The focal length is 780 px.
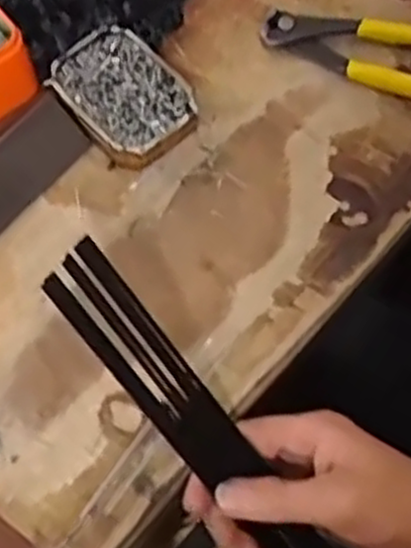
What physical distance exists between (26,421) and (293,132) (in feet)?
0.73

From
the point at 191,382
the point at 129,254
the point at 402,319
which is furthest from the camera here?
the point at 402,319

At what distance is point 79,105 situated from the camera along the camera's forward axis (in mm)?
453

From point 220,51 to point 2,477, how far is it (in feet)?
0.92

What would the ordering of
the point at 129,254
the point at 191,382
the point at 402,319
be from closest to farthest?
the point at 191,382
the point at 129,254
the point at 402,319

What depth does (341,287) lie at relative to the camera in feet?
1.39

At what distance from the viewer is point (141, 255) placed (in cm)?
43.8

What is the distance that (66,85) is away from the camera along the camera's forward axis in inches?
18.12

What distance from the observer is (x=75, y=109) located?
17.87 inches

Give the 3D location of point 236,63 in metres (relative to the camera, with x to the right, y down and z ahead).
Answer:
(0.019, -0.132, 0.483)

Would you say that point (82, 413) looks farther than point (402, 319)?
No

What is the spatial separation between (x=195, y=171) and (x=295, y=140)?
2.47 inches

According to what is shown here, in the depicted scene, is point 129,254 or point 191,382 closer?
point 191,382

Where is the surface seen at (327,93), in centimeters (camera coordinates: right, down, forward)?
(7.4, -11.0, 47.0)

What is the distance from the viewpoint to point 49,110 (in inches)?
17.78

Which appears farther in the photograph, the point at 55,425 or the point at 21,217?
the point at 21,217

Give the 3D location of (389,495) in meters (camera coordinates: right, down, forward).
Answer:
(0.087, 0.104, 0.373)

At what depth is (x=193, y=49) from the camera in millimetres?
488

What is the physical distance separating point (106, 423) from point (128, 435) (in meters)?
0.01

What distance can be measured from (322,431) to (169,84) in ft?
0.71

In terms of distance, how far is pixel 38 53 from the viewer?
47.1cm

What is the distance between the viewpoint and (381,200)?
438mm

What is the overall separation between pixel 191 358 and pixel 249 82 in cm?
17.7
